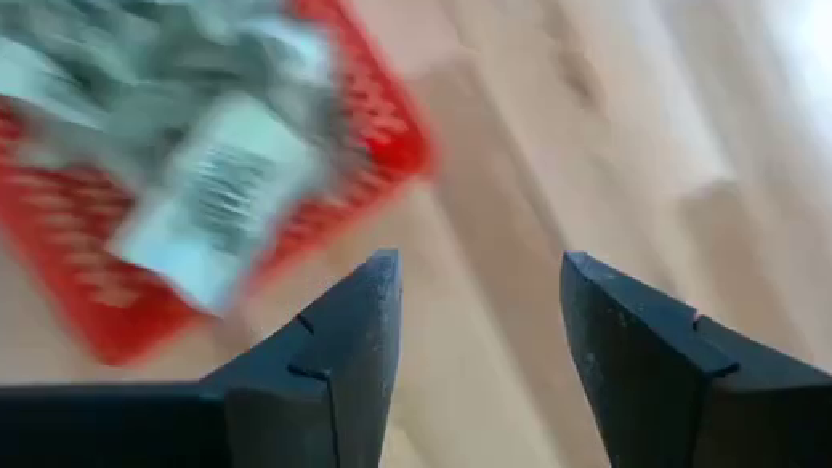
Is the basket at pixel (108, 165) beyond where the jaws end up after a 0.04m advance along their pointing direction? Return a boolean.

True

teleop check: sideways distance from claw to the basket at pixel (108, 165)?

0.12m to the left

